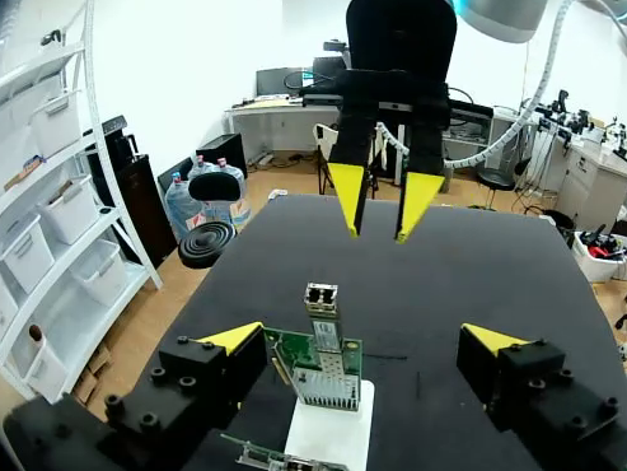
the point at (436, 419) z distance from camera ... 20.8 cm.
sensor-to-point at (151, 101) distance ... 165.6 cm.
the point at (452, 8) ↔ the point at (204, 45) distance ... 273.4 cm.
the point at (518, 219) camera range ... 46.4 cm.
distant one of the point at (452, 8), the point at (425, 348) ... The point at (425, 348).
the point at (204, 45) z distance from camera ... 192.1 cm.
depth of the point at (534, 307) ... 28.6 cm.
